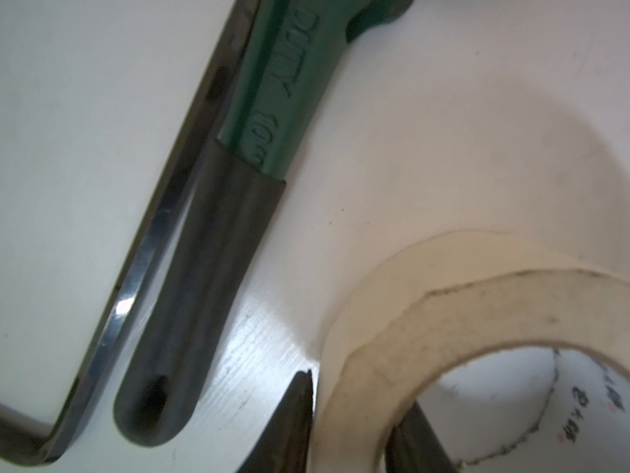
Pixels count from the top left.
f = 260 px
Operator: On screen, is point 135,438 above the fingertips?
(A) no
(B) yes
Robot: A
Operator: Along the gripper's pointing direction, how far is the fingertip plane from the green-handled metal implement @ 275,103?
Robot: 2.0 centimetres
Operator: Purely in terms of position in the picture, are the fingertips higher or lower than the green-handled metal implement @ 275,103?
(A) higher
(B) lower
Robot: B
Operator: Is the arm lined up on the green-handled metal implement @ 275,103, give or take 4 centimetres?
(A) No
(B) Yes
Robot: A
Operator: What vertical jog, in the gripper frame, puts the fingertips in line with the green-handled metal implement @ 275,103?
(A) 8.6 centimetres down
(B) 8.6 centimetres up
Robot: B
